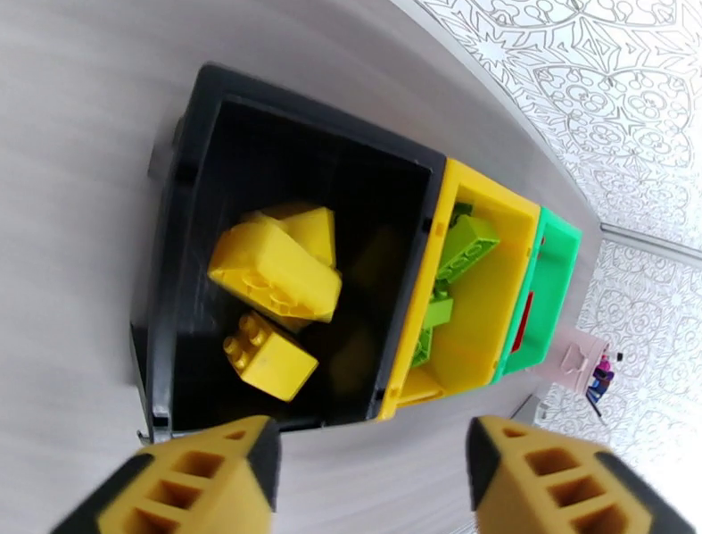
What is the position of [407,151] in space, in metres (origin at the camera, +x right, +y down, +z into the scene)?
(0.023, -0.048, 0.151)

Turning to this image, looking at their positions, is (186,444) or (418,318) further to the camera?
(418,318)

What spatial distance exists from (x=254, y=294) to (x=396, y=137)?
9.2 cm

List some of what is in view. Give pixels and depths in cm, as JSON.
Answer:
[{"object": "black bin", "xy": [171, 290], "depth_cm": 10.7}, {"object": "yellow bin", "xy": [492, 192], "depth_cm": 19.7}]

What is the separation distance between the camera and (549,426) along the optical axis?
28.33 inches

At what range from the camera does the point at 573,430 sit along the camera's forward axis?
2.199 ft

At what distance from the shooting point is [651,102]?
0.22m

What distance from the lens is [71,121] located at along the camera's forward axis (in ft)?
0.40

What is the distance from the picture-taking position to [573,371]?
437mm

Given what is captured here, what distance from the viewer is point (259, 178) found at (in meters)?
0.19

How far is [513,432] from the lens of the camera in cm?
7.6

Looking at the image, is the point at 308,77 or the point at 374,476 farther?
the point at 374,476

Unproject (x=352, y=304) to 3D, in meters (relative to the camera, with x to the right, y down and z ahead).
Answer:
(0.001, 0.019, 0.197)

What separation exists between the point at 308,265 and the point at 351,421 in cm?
8.9

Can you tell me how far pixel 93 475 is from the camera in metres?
0.17

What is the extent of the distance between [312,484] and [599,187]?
574 millimetres

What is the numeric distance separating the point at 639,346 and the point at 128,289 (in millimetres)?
855

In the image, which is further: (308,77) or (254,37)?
(308,77)
